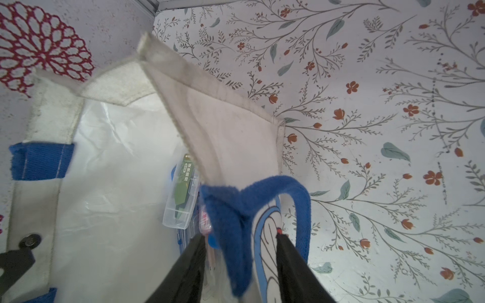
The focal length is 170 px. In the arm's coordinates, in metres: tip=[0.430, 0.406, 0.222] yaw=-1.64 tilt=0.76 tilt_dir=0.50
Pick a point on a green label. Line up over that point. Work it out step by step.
Green label: pixel (181, 194)
Going straight down, the gripper lands at: (268, 224)
Offset right in the image ~ -0.147 m
Offset up in the image ~ 0.011 m
Image right, in the arm's axes = (cos(yaw), sin(yaw)) = (cos(-1.64), sin(-1.64)) = (-0.069, -0.998)
Image up, in the arm's axes = (-sin(yaw), cos(yaw)) = (0.998, -0.069)
Move = offset right * image right + offset up * image up = -0.147 * (-0.069, -0.998) + 0.011 * (0.998, -0.069) = (0.021, 0.146) m
New position = tip + move = (0.430, 0.406) + (0.021, 0.146) = (0.451, 0.552) m
Length of the move = sqrt(0.021**2 + 0.146**2) = 0.148 m
Lined up already (within 0.02 m)? 0.148 >= 0.02, so no
